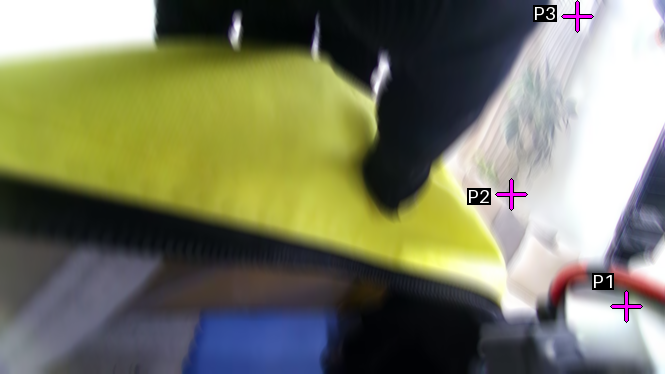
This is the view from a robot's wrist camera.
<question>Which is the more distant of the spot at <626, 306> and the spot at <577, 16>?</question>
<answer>spot at <577, 16></answer>
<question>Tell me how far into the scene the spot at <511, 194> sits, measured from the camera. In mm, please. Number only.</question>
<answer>748</answer>
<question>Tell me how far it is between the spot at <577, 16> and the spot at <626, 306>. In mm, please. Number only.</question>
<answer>895</answer>
